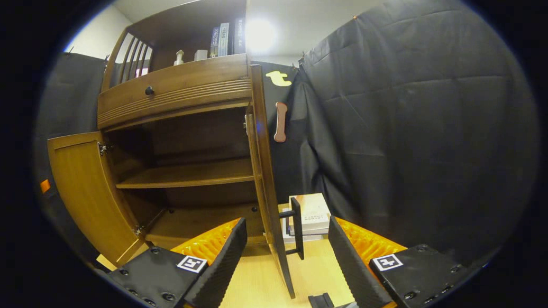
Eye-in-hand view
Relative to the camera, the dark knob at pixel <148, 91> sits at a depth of 32.9cm.
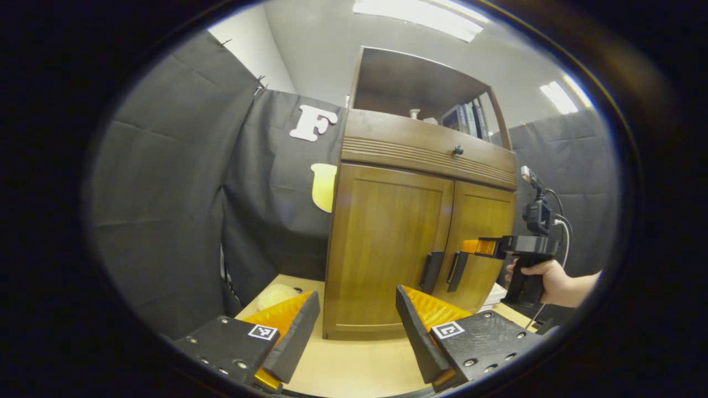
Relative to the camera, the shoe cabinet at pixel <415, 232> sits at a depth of 27.2cm.
